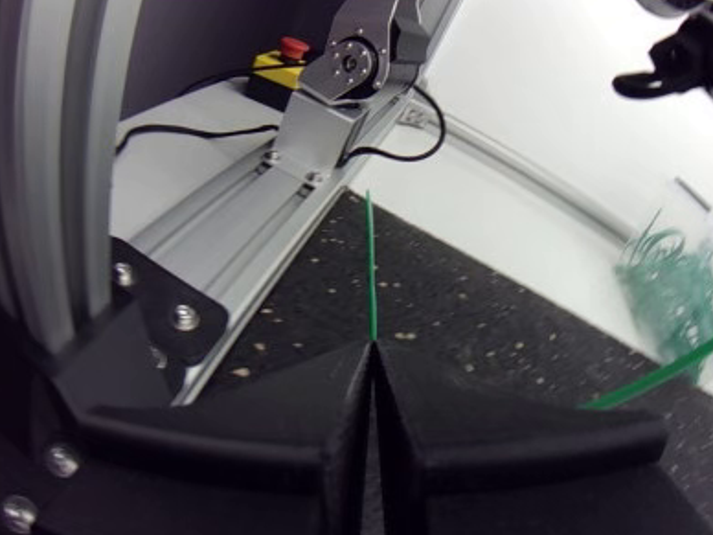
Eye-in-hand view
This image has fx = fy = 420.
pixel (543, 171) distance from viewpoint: 68.2 centimetres
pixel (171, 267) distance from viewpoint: 21.6 centimetres
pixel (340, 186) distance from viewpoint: 37.5 centimetres
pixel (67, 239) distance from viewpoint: 8.6 centimetres
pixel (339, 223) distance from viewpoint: 35.2 centimetres
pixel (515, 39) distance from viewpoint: 59.6 centimetres
